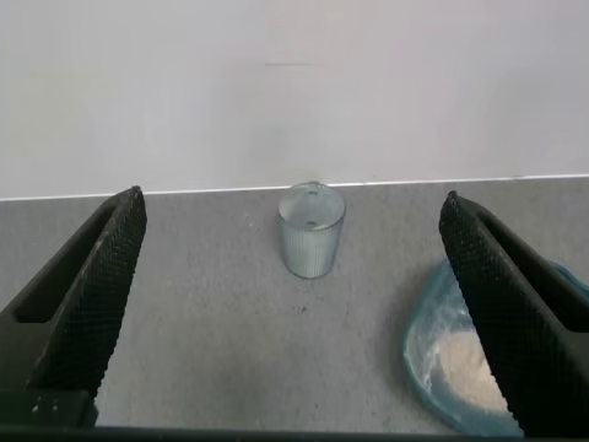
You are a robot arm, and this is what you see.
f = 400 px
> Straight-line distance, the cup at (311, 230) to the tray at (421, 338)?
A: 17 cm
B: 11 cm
A
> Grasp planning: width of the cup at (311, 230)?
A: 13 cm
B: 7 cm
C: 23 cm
B
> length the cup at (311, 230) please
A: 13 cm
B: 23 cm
A
